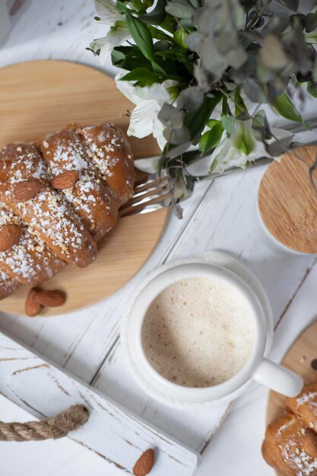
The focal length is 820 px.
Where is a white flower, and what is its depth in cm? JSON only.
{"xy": [234, 147], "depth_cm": 44.2}
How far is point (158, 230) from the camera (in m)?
0.602
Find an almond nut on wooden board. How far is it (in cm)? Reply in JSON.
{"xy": [50, 298], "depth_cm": 59.5}
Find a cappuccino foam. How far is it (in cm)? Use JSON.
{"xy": [199, 331], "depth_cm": 57.5}
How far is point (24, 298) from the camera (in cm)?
60.0
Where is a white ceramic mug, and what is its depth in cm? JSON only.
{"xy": [231, 385], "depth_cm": 54.8}
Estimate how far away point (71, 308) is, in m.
0.604
